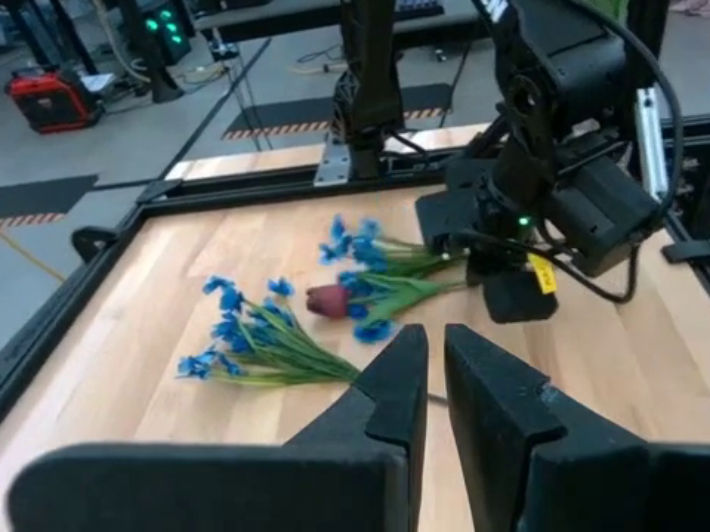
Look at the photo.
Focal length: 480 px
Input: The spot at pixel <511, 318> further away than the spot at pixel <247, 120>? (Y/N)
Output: N
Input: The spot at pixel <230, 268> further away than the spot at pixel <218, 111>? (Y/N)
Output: N
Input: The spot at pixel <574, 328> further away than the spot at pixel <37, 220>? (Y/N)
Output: N
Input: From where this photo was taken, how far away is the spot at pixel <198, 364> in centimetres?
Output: Around 45.7 centimetres.
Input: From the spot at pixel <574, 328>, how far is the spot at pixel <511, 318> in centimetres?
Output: Roughly 10.3 centimetres.
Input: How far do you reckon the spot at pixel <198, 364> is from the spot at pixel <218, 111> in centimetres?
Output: It comes to 340.7 centimetres.
